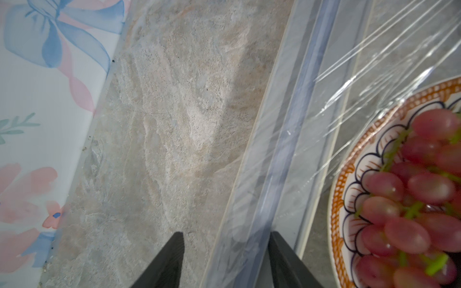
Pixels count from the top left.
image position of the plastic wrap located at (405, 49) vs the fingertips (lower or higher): higher
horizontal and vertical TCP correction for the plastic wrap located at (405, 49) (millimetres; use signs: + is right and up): 164, 96
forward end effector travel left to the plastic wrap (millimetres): 107
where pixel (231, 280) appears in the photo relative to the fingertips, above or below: below
